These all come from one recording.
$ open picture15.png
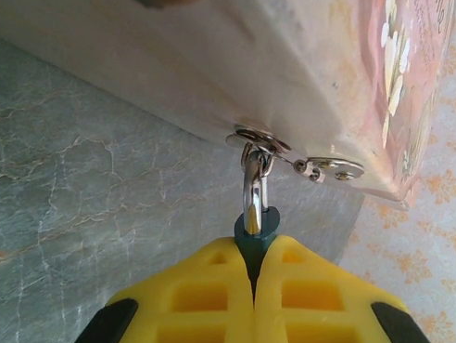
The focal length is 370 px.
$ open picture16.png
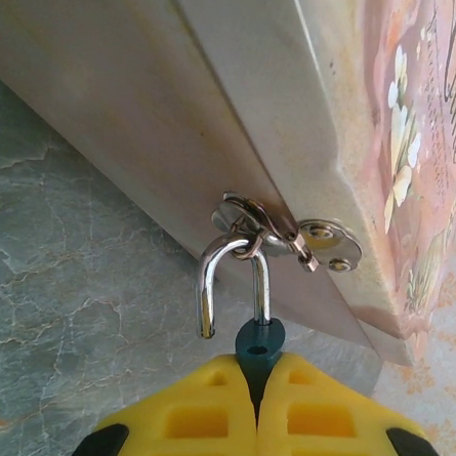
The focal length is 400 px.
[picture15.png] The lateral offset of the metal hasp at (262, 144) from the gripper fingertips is 0.1 inches right.
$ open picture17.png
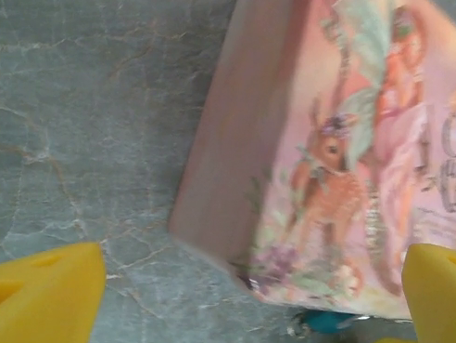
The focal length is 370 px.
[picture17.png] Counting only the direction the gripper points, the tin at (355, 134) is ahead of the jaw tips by 3.3 inches.
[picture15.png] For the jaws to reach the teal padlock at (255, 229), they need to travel 0.0 inches right, 0.4 inches up and 0.0 inches back.
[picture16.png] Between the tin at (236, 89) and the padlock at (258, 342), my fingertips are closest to the padlock.
